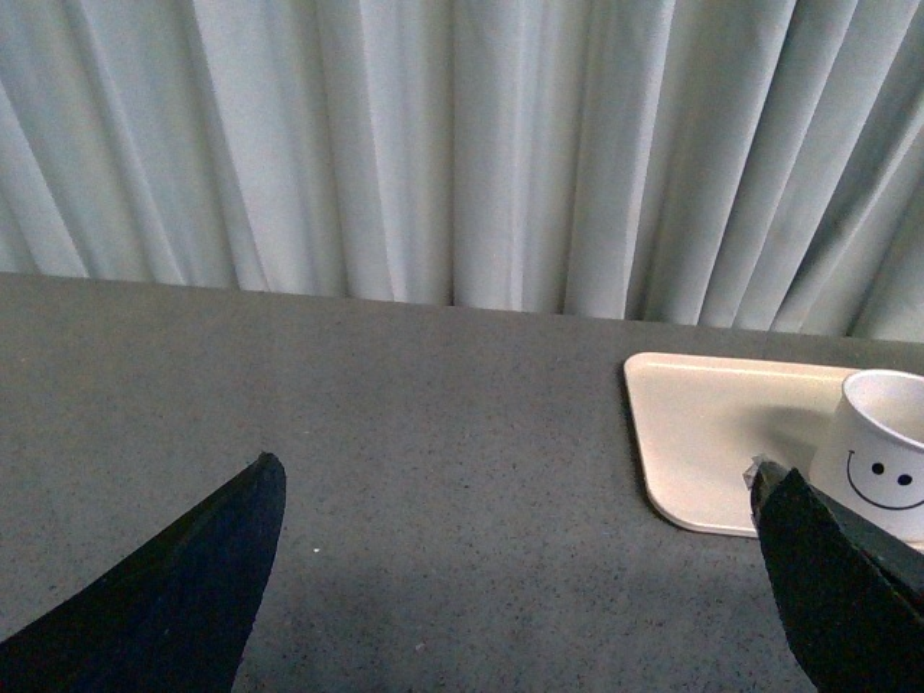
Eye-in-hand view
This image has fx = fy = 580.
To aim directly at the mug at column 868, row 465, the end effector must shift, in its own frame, down.
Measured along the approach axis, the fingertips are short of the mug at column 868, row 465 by 20.6 cm.
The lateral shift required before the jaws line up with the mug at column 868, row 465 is 25.5 cm right.
